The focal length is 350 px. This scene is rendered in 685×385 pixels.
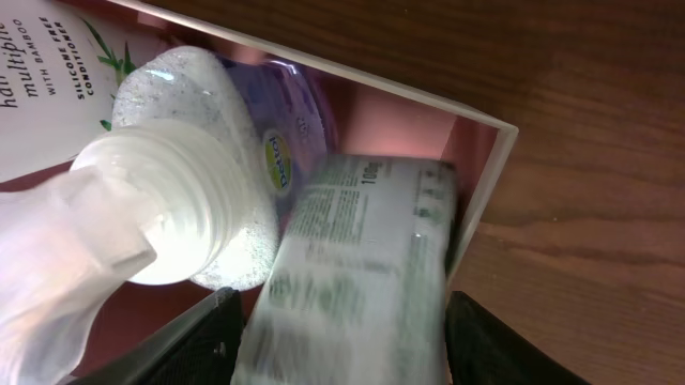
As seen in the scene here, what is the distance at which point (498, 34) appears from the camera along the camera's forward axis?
16.8cm

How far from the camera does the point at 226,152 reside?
96 millimetres

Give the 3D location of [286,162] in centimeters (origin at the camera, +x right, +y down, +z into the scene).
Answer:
(-2.0, -1.1, 13.0)

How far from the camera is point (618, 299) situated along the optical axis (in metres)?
0.198

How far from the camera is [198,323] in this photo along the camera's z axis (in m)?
0.075

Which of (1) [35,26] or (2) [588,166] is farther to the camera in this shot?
(2) [588,166]

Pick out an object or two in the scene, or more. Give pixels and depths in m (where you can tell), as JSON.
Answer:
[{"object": "green-and-white soap packet", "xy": [360, 266]}, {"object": "bottle", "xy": [204, 160], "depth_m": 0.090}]

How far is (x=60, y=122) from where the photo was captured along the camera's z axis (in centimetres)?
10.4

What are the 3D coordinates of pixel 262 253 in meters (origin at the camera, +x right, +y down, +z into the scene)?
(-0.024, 0.020, 0.111)

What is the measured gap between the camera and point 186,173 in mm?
85

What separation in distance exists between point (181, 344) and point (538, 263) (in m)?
0.199

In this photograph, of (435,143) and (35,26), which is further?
(435,143)

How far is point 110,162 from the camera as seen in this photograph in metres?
0.081

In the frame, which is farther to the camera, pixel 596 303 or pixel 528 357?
pixel 596 303

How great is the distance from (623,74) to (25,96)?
23.4 centimetres

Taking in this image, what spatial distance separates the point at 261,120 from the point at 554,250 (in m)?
0.178

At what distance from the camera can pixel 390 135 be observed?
191 millimetres

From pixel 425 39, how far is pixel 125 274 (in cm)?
16.3
